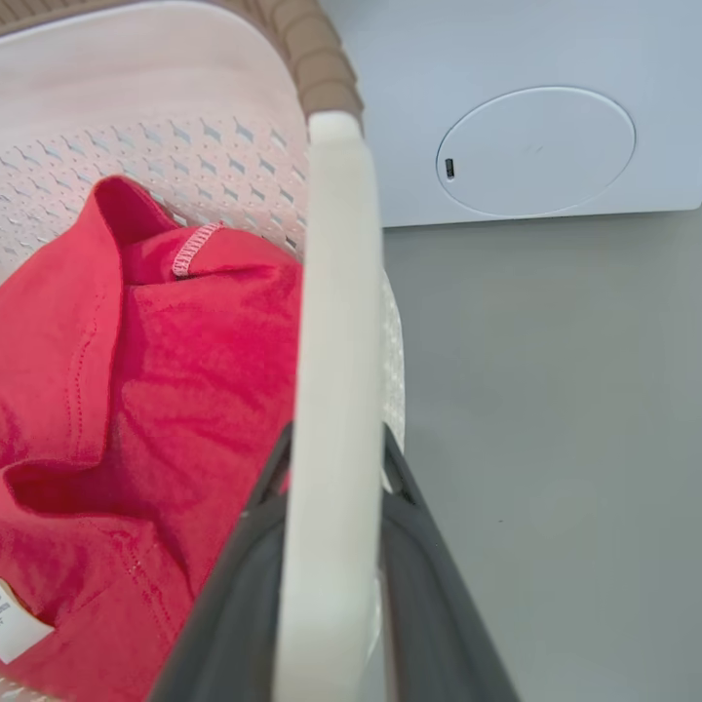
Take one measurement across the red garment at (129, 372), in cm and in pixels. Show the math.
Actual size ~ 13.7 cm
Edges: (15, 593), (204, 228)
Apparent size = sqrt((204 - 15)**2 + (593 - 228)**2) = 411 px
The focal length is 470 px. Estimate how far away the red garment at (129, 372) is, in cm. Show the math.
Depth = focal length * actual size / apparent size = 470 * 13.7 / 411 = 15.7 cm
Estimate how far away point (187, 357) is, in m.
0.159
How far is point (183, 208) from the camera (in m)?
0.176
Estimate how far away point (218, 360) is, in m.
0.158
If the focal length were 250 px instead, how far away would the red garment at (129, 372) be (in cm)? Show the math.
Depth = focal length * actual size / apparent size = 250 * 13.7 / 411 = 8.3 cm
